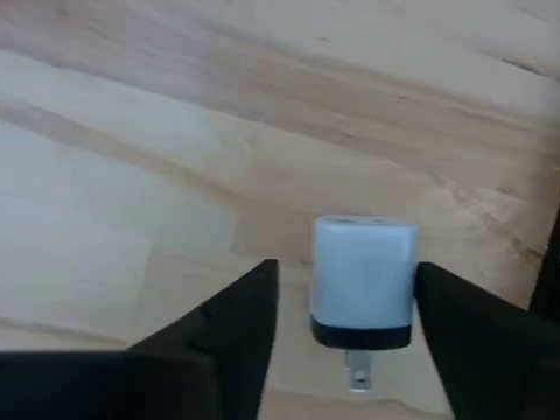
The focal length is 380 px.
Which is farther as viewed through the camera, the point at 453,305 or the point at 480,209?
the point at 480,209

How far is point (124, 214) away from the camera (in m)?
0.12

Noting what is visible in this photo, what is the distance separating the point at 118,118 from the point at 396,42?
92mm

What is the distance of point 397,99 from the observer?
4.98 inches

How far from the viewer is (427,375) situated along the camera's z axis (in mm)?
139

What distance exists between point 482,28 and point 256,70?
8.0cm

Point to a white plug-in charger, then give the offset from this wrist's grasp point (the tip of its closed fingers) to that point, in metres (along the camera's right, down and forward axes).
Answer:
(364,280), offset (0.003, 0.000, -0.005)

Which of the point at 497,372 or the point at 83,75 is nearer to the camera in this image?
the point at 497,372

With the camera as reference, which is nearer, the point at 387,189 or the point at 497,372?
the point at 497,372

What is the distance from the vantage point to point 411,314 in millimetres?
104

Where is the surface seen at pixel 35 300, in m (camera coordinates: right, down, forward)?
(-0.076, 0.028, 0.124)

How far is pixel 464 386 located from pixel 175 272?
90mm

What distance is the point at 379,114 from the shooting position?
127 millimetres

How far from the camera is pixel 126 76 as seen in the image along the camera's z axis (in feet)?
0.39

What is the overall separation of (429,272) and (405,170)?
46mm

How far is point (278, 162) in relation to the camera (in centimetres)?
12.6

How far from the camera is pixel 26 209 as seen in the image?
0.396ft

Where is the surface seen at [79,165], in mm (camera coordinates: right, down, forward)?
(-60, -14, 121)
